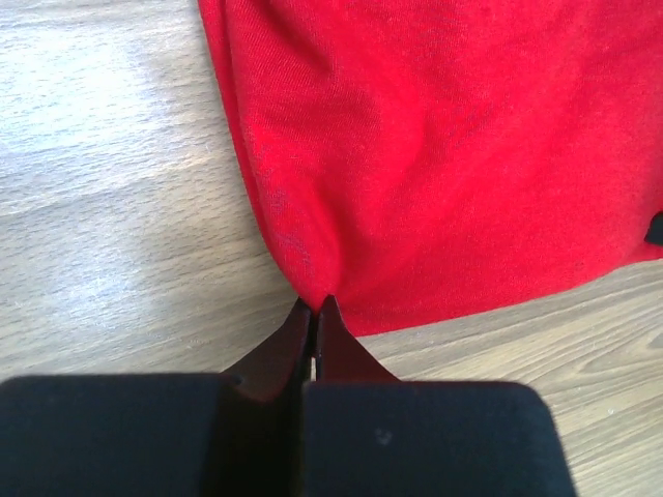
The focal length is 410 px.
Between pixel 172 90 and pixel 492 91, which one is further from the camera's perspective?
pixel 492 91

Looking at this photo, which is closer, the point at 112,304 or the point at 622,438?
the point at 112,304

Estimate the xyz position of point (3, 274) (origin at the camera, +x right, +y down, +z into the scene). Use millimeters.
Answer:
(-100, 6, 121)

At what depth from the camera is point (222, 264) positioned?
13.9 cm

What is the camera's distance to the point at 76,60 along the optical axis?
108 millimetres

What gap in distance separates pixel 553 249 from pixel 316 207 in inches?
4.13

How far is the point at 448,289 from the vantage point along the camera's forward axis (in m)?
0.16

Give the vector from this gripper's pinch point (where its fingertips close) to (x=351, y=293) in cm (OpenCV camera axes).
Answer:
(1.3, -0.4, 0.1)

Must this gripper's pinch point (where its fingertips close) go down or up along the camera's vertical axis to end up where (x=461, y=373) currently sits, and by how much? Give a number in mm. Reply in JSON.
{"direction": "down", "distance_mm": 37}

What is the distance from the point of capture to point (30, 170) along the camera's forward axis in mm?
114

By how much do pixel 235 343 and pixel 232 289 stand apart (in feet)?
0.07

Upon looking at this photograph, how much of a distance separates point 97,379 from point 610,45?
192mm

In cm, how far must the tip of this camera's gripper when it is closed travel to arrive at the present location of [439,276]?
4.9

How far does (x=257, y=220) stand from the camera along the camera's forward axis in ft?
0.44

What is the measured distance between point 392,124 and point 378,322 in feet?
0.24

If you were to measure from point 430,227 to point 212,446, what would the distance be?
127 millimetres

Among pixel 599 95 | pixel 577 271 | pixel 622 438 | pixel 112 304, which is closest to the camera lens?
pixel 112 304

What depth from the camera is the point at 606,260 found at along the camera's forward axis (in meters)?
0.18

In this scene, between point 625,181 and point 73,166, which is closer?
point 73,166

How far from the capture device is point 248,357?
8.9 centimetres

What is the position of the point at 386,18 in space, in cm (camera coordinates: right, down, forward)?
(1.6, -7.2, 12.3)

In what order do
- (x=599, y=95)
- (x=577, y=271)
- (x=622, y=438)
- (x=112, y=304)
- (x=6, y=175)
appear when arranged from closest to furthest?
(x=6, y=175) < (x=112, y=304) < (x=599, y=95) < (x=577, y=271) < (x=622, y=438)

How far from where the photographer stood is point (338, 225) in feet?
0.46

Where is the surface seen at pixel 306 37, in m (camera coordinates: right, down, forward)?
(-0.008, -0.062, 0.115)

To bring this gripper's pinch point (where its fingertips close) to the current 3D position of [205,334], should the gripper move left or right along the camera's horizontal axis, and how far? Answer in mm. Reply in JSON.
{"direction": "left", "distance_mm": 40}

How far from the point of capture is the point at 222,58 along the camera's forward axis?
4.52 inches

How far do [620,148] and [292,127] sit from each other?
0.14 metres
